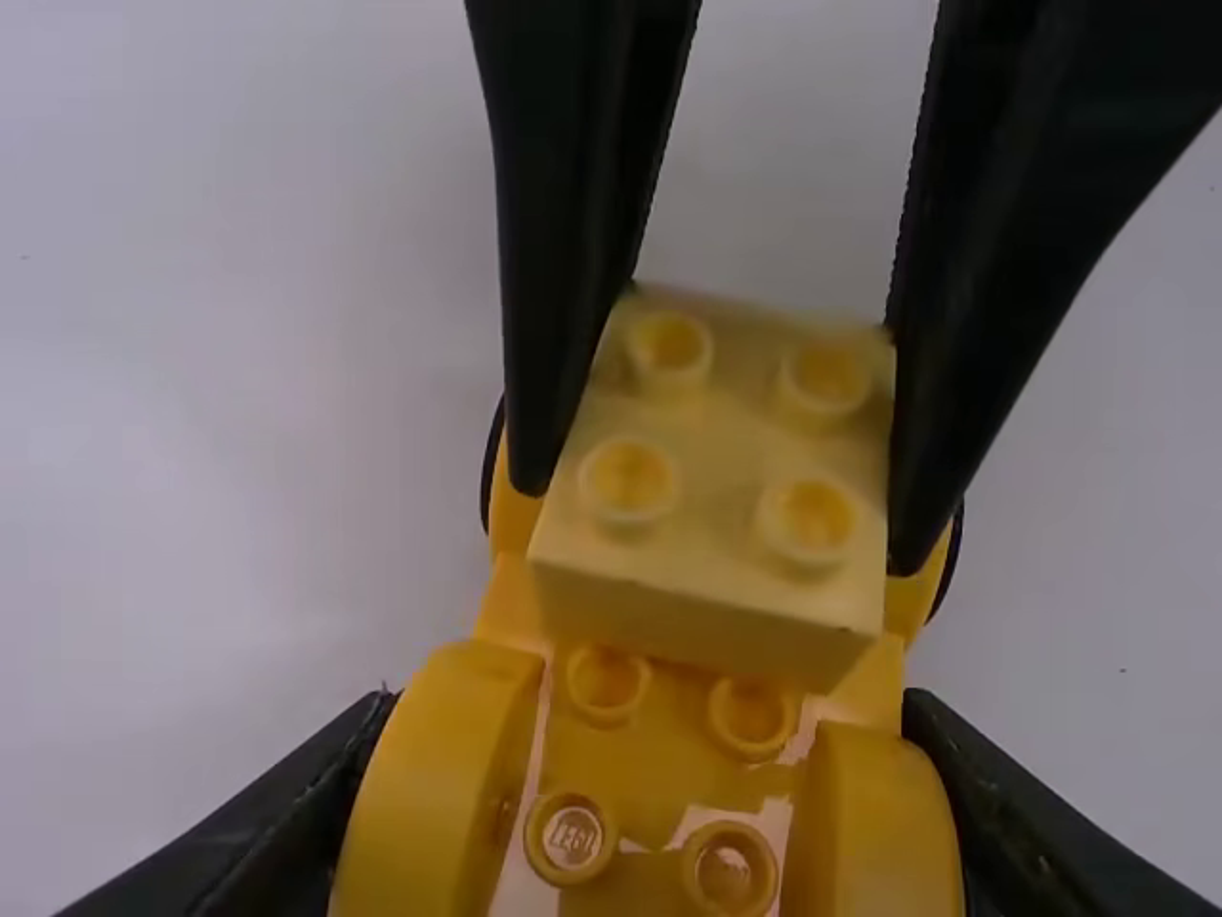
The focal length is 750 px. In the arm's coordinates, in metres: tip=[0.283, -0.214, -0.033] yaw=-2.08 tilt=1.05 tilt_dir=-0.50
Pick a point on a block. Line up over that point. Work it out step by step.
Block: at (718, 449)
Spot straight below the gripper: (631, 736)
Gap right in the picture ≈ 0.010 m
Gap up in the picture ≈ 0.021 m
Picture right, in the arm's axes = (cos(yaw), sin(yaw)) = (cos(-2.08), sin(-2.08)) = (-0.487, -0.873)
Picture up, in the arm's axes = (-sin(yaw), cos(yaw)) = (0.873, -0.487)
Move = gap right * picture right + gap up * picture up = 0.010 * (-0.487, -0.873) + 0.021 * (0.873, -0.487) = (0.013, -0.019) m
Target = tip + move = (0.283, -0.214) + (0.013, -0.019) = (0.296, -0.233) m
Distance to move = sqrt(0.013^2 + (-0.019)^2) = 0.023 m
Lined up before moving (within 0.02 m)? 0.023 >= 0.02, so no
